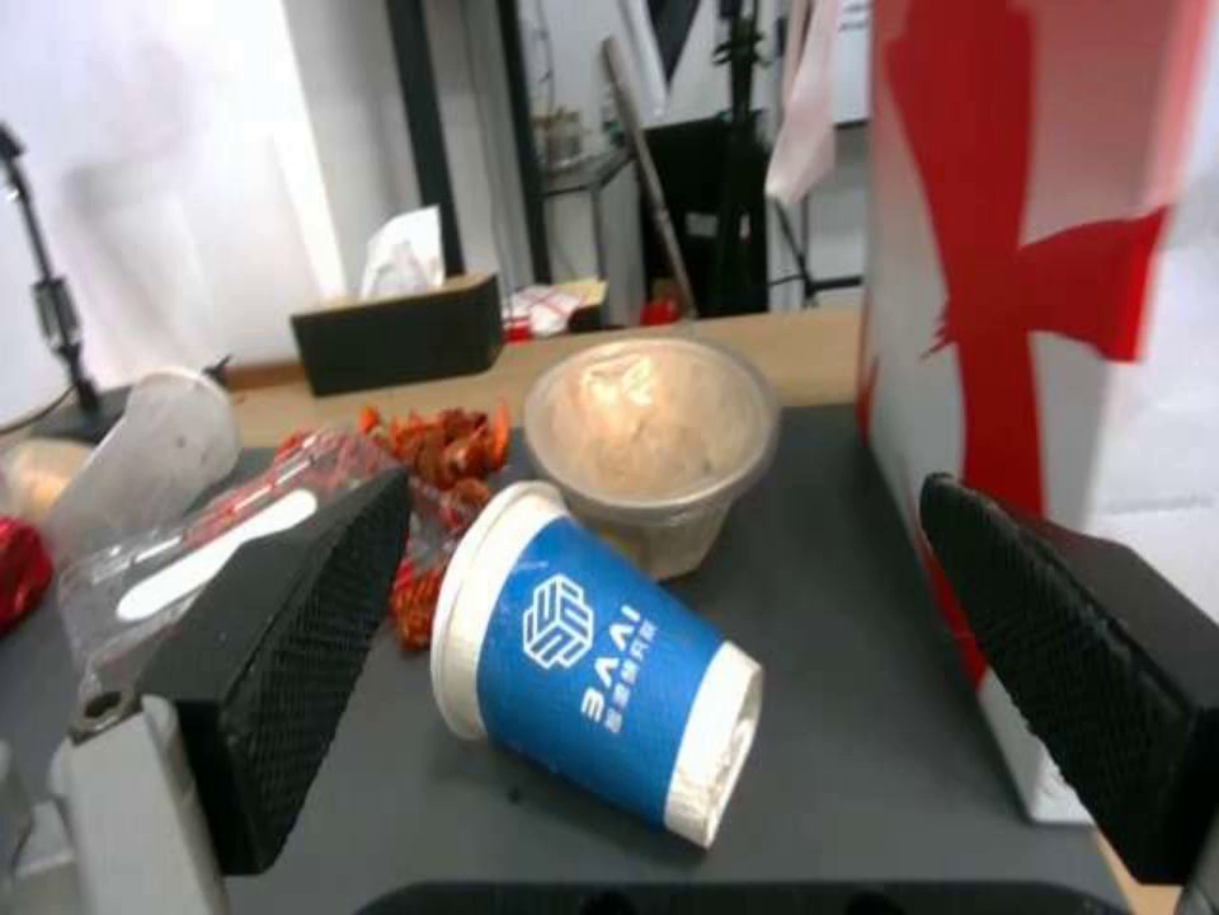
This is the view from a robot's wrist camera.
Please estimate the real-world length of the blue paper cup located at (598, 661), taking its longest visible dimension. 135 mm
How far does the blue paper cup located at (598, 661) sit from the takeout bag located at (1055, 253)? 176 mm
